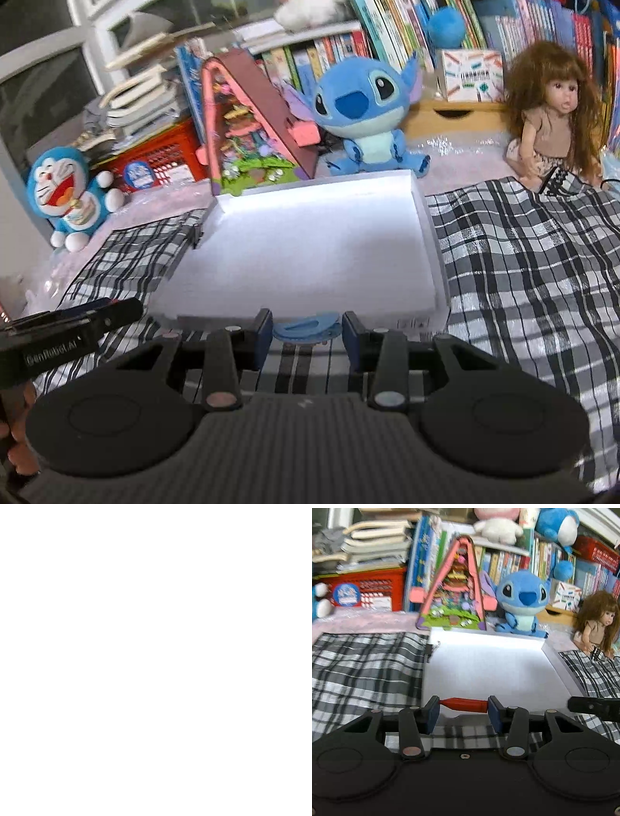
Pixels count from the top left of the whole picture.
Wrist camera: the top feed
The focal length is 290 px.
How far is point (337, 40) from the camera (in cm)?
41.5
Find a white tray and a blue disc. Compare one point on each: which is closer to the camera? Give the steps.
White tray: pixel (436, 252), depth ≈ 25.5 cm
Blue disc: pixel (308, 330), depth ≈ 14.6 cm
Comparison: 14.6 < 25.5
Closer: blue disc
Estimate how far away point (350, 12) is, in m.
0.399
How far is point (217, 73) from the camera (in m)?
0.355
